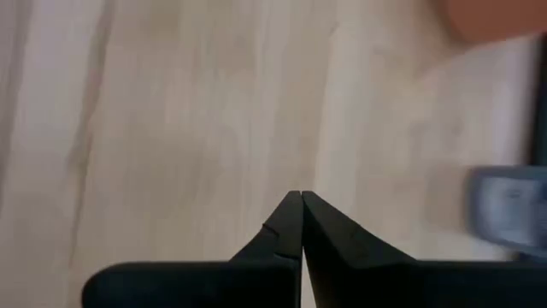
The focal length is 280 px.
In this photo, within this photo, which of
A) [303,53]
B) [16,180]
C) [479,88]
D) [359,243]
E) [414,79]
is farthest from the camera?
[479,88]

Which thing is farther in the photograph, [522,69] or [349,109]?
[522,69]

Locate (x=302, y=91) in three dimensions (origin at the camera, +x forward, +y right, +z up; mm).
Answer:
(268, 26, 61)

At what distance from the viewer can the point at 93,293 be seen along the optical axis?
0.120 feet

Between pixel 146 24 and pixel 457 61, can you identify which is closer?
pixel 146 24

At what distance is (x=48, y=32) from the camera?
0.199 m

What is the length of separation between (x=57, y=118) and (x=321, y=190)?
0.742ft

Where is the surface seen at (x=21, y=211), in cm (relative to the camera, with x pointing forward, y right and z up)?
(19.4, -17.9, -3.9)

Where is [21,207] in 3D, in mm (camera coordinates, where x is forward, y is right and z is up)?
(194, -179, -36)

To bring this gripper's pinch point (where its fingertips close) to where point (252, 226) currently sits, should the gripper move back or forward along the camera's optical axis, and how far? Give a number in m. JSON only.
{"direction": "forward", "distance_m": 0.142}

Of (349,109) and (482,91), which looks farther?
(482,91)

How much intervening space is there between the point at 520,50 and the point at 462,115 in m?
0.146

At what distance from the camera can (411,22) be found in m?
0.313

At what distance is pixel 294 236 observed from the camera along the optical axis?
70 mm

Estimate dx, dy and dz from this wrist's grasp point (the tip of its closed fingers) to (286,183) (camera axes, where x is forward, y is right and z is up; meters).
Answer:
(0.153, 0.000, -0.007)

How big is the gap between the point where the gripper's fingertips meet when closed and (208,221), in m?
0.151

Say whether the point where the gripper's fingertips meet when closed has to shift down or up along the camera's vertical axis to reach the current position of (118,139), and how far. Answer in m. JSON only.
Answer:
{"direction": "up", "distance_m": 0.031}

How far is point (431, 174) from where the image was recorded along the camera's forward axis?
32.5 centimetres

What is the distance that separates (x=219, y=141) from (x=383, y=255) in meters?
0.196

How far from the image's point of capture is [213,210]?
240 millimetres

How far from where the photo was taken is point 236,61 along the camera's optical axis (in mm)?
246

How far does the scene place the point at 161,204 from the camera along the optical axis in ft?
0.739

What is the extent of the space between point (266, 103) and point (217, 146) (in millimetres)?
60

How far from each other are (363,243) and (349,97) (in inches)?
9.39

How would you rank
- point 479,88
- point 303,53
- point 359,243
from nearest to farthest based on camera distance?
point 359,243 < point 303,53 < point 479,88

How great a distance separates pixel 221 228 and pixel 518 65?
0.442m

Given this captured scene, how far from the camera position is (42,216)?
19.8 centimetres
